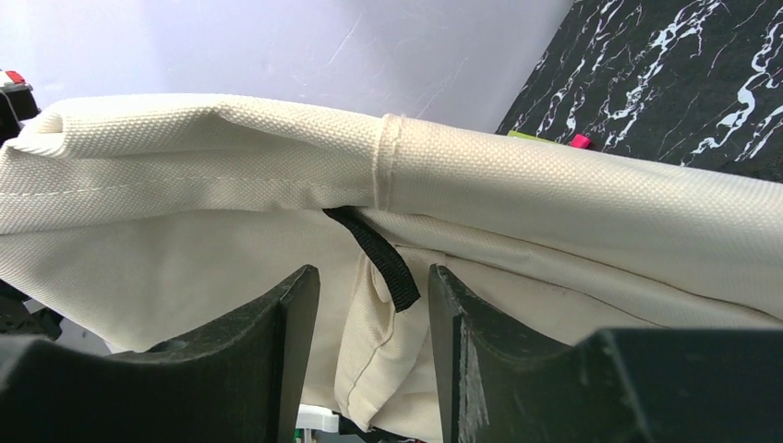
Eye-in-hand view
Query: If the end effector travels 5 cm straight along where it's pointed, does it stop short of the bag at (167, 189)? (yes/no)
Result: no
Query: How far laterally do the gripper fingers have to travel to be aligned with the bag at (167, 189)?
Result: left by 74 mm
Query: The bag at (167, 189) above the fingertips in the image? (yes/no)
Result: yes
